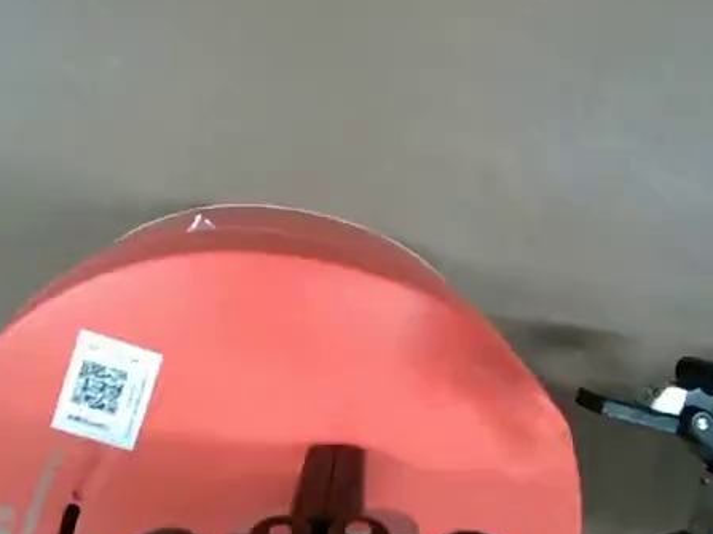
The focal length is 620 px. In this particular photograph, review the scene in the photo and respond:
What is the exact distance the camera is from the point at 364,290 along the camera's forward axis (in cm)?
15.3

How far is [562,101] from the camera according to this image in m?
0.33

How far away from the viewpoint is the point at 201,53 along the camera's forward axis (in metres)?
0.31

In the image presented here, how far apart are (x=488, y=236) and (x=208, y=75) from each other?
0.555 feet

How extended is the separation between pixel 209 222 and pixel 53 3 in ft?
0.66

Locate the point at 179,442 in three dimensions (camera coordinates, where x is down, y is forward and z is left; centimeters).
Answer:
(4.3, 15.3, 4.4)

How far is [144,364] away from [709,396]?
236mm

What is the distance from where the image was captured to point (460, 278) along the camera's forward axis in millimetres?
341

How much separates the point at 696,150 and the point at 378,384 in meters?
0.28

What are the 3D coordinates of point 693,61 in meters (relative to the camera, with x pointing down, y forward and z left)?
(-0.112, 0.334, -0.184)

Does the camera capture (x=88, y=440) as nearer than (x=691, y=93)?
Yes

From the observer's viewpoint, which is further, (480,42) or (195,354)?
(480,42)

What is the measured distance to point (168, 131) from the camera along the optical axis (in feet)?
1.04

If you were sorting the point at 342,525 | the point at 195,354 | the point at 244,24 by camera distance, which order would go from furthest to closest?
the point at 244,24 > the point at 195,354 > the point at 342,525

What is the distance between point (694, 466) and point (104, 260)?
0.37 meters

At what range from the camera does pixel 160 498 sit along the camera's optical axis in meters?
0.15

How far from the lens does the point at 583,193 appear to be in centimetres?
34.0

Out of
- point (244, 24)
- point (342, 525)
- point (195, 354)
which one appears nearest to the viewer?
point (342, 525)

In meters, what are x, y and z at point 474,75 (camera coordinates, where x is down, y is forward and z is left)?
(-0.100, 0.326, -0.062)

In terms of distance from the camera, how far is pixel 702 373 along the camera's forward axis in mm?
267

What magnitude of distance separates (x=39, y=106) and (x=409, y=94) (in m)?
0.18

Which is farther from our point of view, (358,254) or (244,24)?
(244,24)

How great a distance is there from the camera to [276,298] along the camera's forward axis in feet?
0.50
